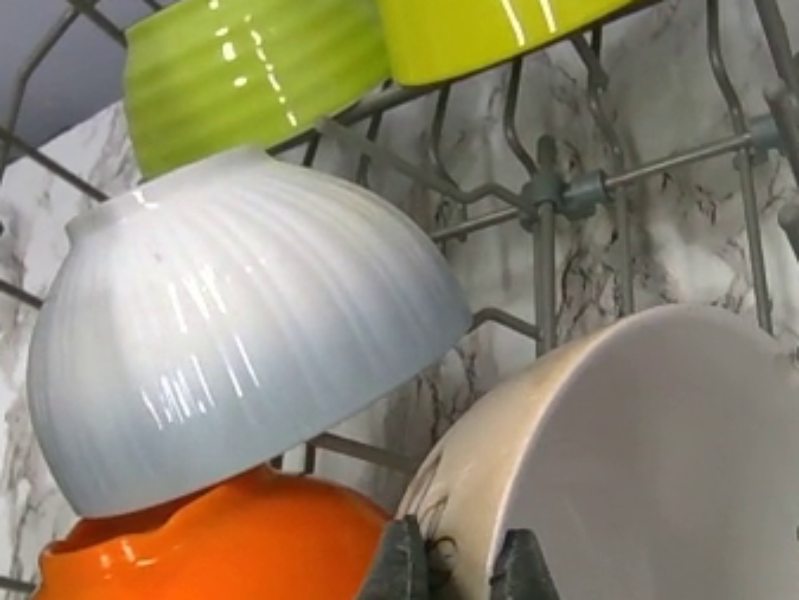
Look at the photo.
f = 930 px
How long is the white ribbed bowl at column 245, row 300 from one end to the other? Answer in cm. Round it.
10 cm

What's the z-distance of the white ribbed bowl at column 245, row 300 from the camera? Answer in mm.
198 mm

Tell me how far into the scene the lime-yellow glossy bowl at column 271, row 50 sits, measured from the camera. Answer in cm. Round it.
29 cm

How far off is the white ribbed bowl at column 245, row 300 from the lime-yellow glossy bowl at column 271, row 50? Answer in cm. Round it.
13 cm

